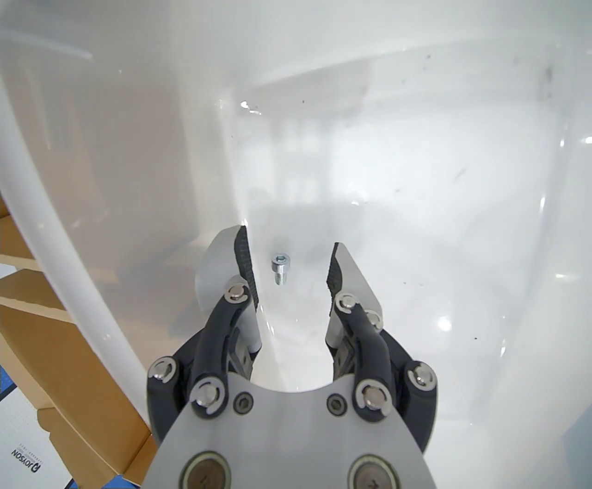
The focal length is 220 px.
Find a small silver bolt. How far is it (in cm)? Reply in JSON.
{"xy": [280, 269], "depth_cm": 15.1}
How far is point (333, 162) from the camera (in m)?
0.123
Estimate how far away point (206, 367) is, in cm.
6.6
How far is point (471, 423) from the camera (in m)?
0.177
